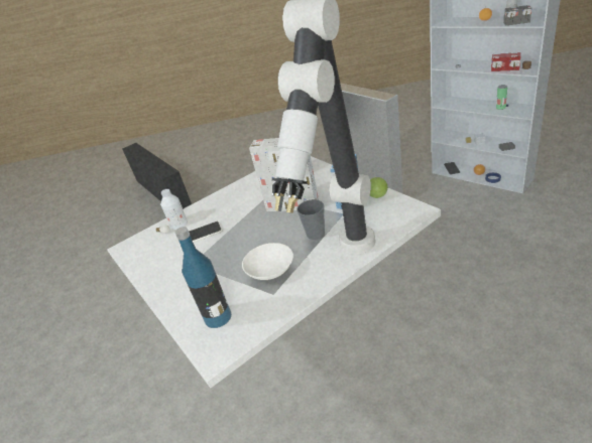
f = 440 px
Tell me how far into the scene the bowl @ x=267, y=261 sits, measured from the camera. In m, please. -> Judging by eye, the bowl @ x=267, y=261 is 1.3 meters from the camera.
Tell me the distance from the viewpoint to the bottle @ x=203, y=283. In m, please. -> The scene depth at the bottle @ x=203, y=283 is 1.1 meters.
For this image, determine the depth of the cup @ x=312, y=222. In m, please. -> The camera's distance to the cup @ x=312, y=222 comes out to 1.3 meters.
